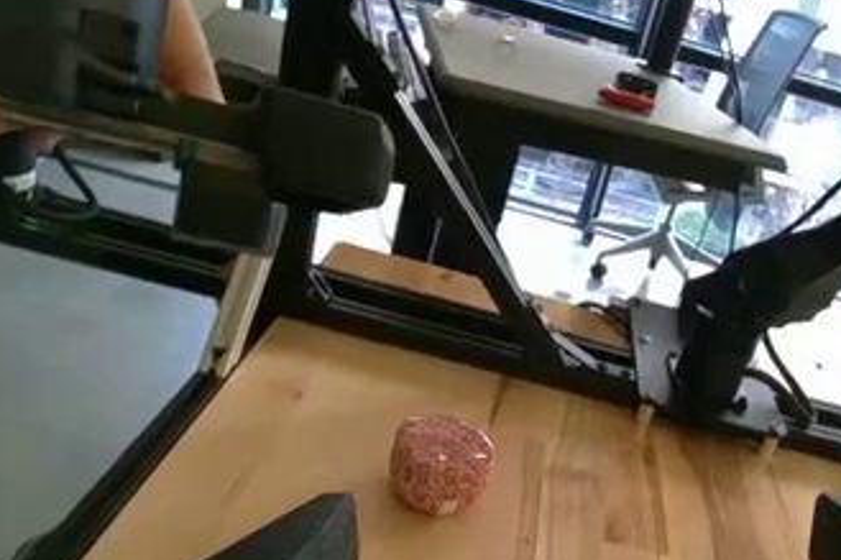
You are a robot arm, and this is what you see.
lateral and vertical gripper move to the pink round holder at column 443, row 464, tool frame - 5.8 cm to the left / 16.3 cm down.
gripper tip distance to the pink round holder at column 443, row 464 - 38.9 cm.
